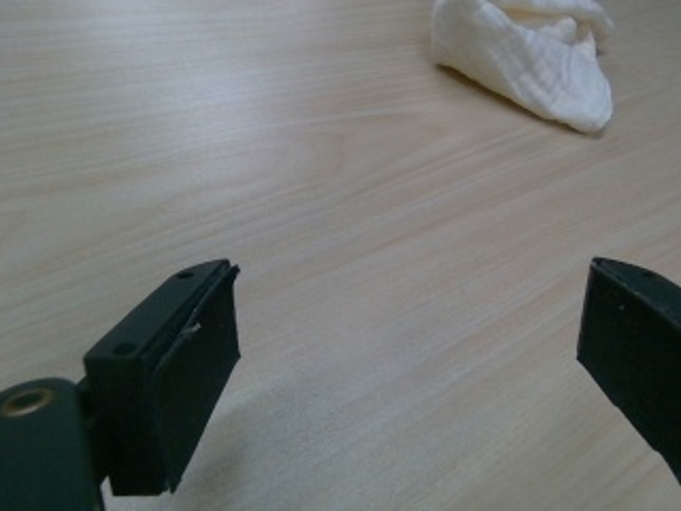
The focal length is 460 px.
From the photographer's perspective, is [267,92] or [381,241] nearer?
[381,241]

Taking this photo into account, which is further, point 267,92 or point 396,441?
point 267,92

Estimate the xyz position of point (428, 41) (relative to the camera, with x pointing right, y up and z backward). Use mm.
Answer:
(57, 137, -291)

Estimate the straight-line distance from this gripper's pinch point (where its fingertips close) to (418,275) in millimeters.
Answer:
60

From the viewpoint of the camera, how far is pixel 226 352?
91 millimetres

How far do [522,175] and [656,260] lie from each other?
70mm

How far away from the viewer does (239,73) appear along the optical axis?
0.754ft

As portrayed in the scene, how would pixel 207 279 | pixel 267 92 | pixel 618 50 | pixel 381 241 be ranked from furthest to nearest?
pixel 618 50, pixel 267 92, pixel 381 241, pixel 207 279

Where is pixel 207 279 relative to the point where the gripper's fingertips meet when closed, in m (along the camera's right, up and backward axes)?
(-0.040, 0.002, 0.026)

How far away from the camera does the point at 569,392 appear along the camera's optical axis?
149 mm

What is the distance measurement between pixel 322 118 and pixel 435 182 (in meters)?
0.062

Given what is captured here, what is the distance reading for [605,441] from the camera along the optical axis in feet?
0.460

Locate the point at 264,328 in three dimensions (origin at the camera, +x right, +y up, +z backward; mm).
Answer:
(-23, -23, -146)

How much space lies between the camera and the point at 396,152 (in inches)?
8.38

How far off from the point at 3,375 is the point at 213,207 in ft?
0.266

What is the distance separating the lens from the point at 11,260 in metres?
0.146

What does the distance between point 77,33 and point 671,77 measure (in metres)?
0.388

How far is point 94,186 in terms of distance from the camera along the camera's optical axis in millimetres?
170

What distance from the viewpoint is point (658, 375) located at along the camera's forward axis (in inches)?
2.83

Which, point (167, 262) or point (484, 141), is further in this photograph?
point (484, 141)

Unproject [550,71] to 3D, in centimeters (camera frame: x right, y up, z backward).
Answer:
(11.9, 10.5, -25.5)

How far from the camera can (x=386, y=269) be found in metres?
0.169

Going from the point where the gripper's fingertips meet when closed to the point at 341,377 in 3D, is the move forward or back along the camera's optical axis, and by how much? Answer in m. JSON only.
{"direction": "forward", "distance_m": 0.028}

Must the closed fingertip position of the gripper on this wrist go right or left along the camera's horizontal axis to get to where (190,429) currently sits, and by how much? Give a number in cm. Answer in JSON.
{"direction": "left", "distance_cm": 4.0}

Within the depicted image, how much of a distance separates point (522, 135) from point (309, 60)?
12.1cm

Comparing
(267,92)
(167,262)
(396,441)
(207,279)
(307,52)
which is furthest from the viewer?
(307,52)

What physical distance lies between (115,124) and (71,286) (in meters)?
0.080
